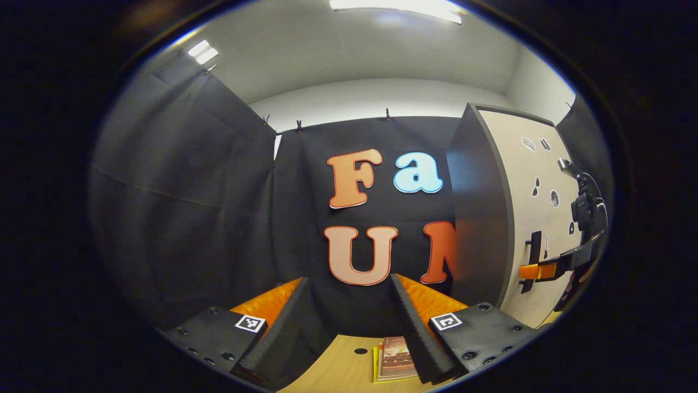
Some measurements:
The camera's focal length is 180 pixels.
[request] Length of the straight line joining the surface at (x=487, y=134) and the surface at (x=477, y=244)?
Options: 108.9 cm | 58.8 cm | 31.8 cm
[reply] 31.8 cm
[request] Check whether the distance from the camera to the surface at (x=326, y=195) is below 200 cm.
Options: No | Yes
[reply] Yes
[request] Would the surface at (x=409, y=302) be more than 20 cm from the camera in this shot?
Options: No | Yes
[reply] No
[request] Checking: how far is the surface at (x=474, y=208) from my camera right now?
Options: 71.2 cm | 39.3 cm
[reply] 39.3 cm
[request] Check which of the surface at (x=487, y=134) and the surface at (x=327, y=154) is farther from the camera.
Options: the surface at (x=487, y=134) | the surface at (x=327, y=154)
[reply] the surface at (x=327, y=154)
